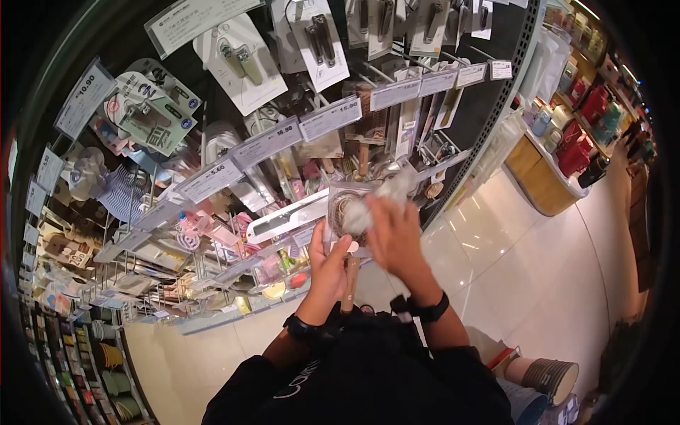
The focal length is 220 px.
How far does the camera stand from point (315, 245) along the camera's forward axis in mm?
358

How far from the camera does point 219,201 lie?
533 millimetres

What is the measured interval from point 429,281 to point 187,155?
535 mm

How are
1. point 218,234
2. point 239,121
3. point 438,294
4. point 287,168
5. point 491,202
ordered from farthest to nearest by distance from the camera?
1. point 491,202
2. point 287,168
3. point 218,234
4. point 239,121
5. point 438,294

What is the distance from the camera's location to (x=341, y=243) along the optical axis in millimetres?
331

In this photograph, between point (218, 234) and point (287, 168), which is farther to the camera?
point (287, 168)

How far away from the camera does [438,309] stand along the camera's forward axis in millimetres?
311

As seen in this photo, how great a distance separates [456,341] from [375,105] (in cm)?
42.1

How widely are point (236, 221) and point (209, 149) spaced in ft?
1.19

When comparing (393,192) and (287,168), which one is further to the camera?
(287,168)

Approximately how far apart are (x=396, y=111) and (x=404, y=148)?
4.67 inches

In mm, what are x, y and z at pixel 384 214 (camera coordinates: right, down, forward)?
(77, 4, 306)

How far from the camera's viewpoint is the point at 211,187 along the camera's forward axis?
0.28 meters

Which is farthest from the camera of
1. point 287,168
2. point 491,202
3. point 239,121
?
point 491,202

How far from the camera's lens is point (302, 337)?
0.32 m

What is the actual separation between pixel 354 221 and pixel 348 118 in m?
0.15

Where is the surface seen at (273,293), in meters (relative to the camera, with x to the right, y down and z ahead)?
(-0.353, 0.507, 1.262)

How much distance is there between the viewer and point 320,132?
29.2 centimetres

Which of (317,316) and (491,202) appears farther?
(491,202)

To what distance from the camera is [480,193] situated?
2272mm

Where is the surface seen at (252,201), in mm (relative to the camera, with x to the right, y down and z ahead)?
(-199, -25, 537)

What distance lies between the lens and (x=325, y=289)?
0.33 meters

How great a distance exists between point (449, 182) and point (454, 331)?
2.238ft
